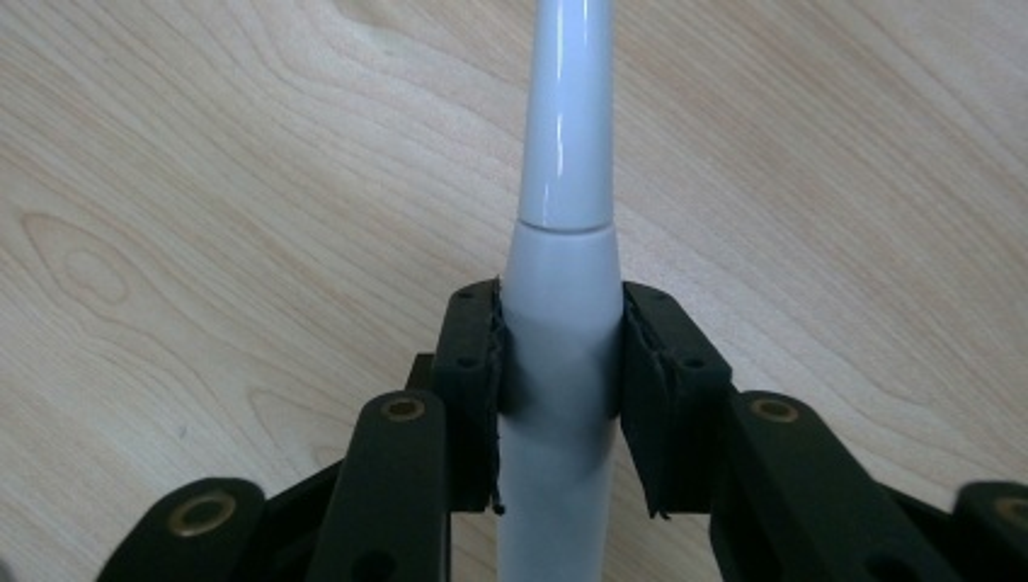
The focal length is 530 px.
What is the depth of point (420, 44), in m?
0.170
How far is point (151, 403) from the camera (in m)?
0.174
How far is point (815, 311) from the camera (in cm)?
16.4
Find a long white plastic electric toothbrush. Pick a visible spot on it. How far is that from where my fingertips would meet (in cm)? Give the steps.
Where the fingertips would meet: pixel (554, 321), depth: about 11.2 cm
Long white plastic electric toothbrush: pixel (561, 280), depth: about 8.4 cm
Forward = object depth - fingertip depth = 8.4 - 11.2 = -2.8 cm
Right of the fingertips: about -0.1 cm
Down from the fingertips: about -0.8 cm
Distance = sqrt(forward^2 + right^2 + down^2) = sqrt((-2.8)^2 + (-0.1)^2 + (-0.8)^2) = 2.9 cm
